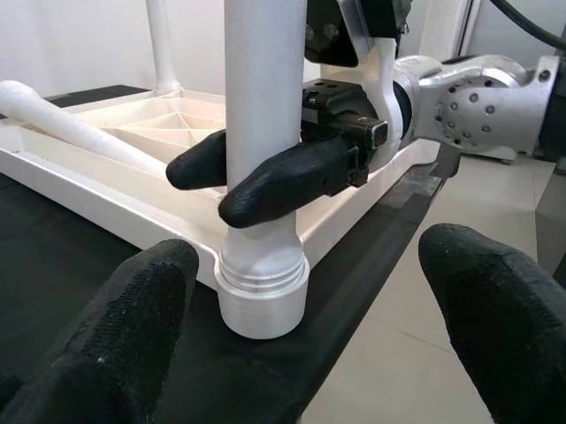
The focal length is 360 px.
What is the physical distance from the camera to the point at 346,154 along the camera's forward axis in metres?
0.172

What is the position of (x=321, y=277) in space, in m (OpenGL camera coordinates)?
(0.028, -0.053, -0.283)

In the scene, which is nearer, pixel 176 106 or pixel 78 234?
pixel 78 234

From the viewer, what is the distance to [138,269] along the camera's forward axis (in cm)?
7.8

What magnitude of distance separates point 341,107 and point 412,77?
7.8 cm

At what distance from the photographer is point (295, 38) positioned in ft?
0.492

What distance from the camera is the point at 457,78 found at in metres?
0.221

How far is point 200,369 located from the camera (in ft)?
0.689

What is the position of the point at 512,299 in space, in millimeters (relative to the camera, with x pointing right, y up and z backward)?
(42, -16, -66)

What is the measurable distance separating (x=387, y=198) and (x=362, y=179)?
229mm

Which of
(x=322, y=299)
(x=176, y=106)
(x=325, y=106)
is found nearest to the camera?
(x=325, y=106)

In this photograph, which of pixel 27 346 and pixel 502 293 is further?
pixel 27 346

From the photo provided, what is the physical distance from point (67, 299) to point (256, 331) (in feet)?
0.468

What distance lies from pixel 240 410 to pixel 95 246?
0.645 ft

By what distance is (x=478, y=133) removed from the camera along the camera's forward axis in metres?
0.225

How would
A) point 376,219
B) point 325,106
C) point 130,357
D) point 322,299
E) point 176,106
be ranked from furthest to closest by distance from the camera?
point 176,106 → point 376,219 → point 322,299 → point 325,106 → point 130,357

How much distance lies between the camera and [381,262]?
0.301m

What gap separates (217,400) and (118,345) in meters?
0.154

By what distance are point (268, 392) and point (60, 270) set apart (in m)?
0.193

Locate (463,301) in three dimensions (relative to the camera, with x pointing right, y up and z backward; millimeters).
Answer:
(39, -20, -79)

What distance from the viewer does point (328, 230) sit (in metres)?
0.282

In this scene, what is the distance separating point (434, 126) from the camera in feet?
0.791
